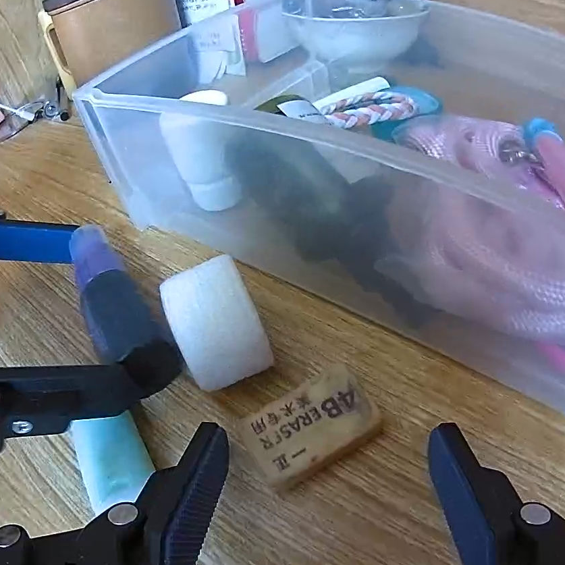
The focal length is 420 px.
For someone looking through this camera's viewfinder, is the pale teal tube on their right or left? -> Left.
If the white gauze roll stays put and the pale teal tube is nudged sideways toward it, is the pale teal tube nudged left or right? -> Right.
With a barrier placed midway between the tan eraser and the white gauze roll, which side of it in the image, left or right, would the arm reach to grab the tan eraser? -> Right.
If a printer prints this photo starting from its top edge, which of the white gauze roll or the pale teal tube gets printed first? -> The white gauze roll.
